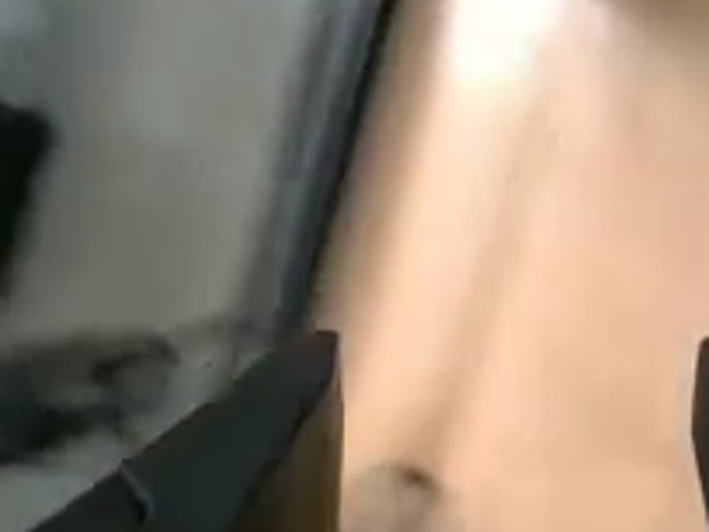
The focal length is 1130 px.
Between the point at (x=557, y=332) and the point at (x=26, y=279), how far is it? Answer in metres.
2.557
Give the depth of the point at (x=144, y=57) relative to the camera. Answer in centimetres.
249.0
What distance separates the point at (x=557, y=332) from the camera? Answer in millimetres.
378
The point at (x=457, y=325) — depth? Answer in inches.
16.4
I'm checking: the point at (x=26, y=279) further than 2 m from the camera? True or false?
true
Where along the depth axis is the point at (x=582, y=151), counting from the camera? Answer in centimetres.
38.1
